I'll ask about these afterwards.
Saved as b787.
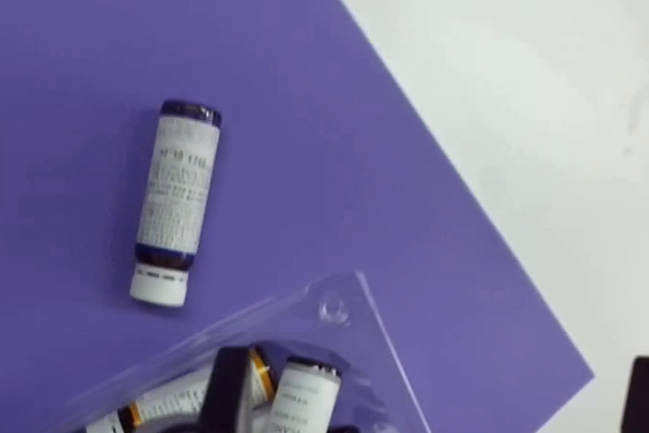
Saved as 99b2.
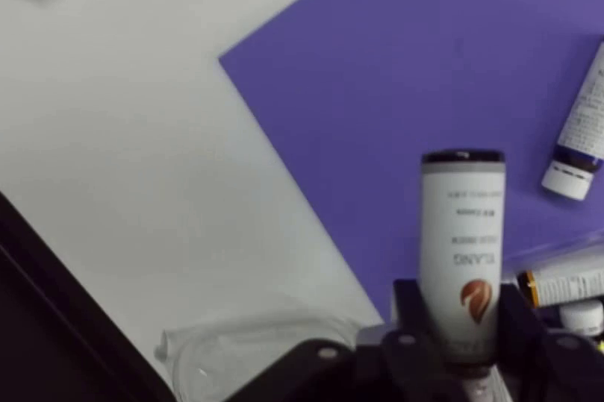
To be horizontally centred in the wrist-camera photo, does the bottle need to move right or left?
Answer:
left
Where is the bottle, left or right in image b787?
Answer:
left
